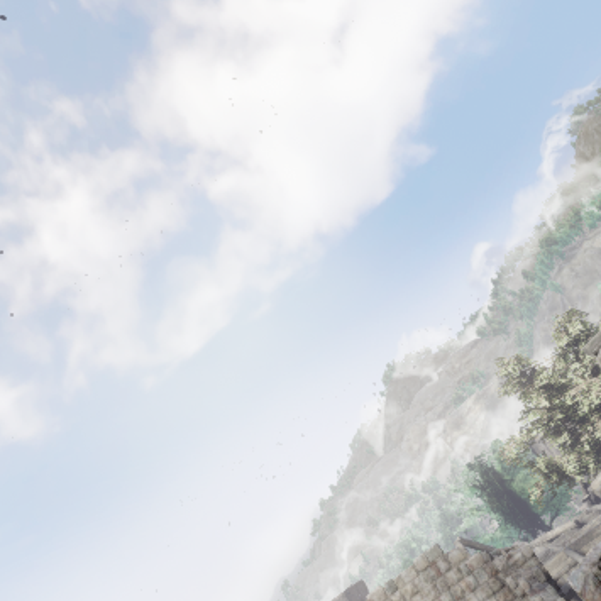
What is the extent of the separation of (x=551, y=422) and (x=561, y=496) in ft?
71.3

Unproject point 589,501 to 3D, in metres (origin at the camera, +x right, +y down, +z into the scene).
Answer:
(19.45, 13.06, 40.80)

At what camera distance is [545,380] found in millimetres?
32203

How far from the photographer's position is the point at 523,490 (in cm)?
4879

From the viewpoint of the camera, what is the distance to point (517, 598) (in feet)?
67.0

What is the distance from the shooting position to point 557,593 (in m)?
18.6

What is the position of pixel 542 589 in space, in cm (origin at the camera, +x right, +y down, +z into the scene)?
(742, 872, 1901)

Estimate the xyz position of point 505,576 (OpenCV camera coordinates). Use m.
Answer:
(6.79, 9.01, 20.45)

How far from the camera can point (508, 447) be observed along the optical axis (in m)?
31.7

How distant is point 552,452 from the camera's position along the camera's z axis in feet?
149

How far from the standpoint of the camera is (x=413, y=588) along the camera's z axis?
21007mm

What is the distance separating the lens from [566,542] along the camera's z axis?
115ft

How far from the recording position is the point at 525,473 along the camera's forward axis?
48.8 metres
